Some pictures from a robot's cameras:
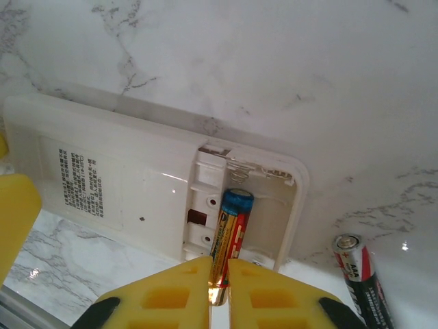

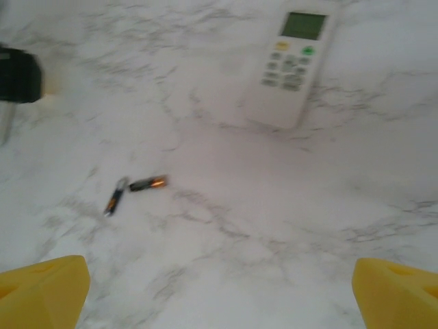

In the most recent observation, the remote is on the right.
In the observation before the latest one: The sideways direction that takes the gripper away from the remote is right.
